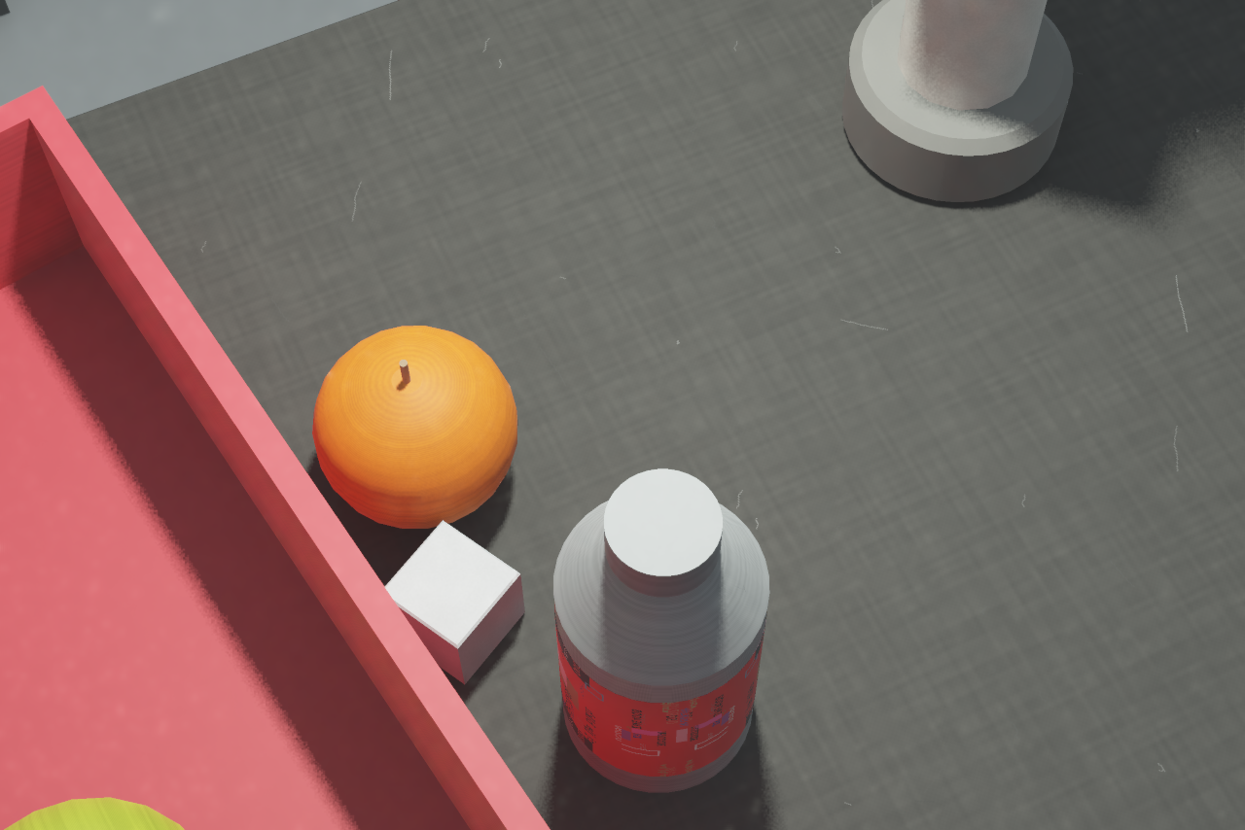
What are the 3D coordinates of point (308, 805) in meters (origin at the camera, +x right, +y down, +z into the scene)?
(-0.093, 0.116, 0.603)

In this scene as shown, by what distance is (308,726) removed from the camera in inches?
24.20

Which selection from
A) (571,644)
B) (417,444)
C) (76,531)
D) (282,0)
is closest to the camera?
(571,644)

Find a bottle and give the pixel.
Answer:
(659, 633)

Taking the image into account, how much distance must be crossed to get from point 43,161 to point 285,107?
10.5 cm

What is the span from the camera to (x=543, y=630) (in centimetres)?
63.3

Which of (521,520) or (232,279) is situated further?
(232,279)

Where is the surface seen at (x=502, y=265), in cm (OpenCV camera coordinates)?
(-4.1, -5.1, 69.8)

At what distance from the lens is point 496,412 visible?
0.617m

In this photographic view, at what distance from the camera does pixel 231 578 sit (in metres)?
0.639

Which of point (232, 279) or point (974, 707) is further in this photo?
point (232, 279)

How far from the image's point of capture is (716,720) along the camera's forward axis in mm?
566

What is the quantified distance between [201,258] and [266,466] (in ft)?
0.487

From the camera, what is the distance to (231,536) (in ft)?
2.118

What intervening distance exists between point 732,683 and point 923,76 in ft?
0.784

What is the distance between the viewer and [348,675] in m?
0.623

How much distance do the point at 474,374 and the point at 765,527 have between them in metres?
0.108

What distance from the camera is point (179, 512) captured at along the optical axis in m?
0.650
